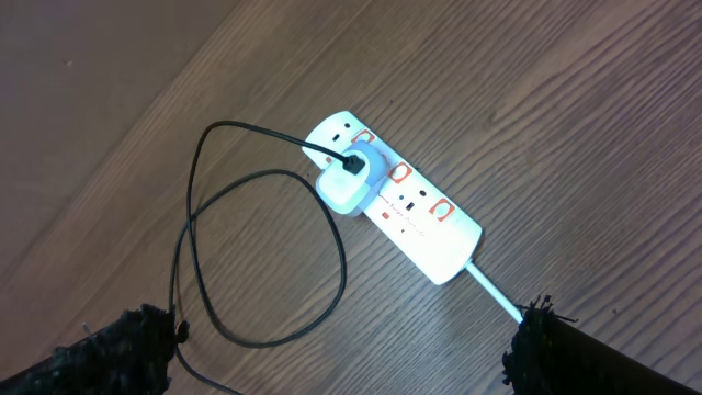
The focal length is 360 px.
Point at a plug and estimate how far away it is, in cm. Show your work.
Position in the image: (349, 181)
Edges: (328, 205), (380, 153)
Apparent size = √((380 - 328)² + (205 - 153)²) = 74 px
Actual size ≈ 6.8 cm
Distance = focal length × actual size / apparent size = 360 × 6.8 / 74 = 33.1 cm
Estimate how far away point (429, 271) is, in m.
0.320
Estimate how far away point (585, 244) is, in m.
0.304
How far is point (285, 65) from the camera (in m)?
0.453
